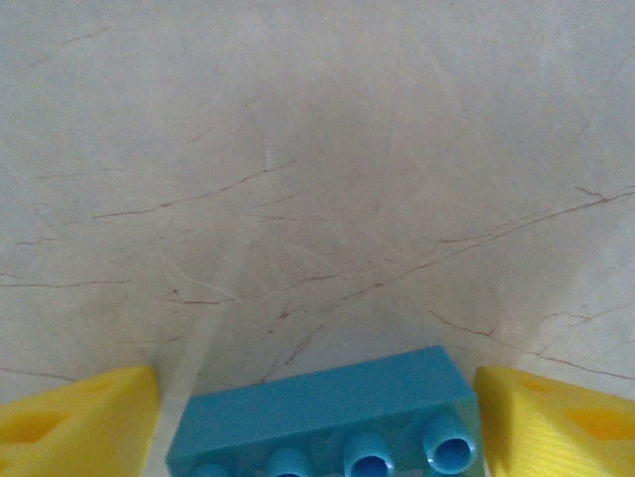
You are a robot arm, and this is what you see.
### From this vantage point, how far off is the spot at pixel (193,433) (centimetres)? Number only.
8.3

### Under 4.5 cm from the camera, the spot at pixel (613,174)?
no

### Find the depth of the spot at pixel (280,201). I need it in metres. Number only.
0.083

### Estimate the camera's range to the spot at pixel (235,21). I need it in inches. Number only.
2.9

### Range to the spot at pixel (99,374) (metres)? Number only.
0.092

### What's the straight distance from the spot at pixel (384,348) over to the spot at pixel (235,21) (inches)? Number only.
3.0

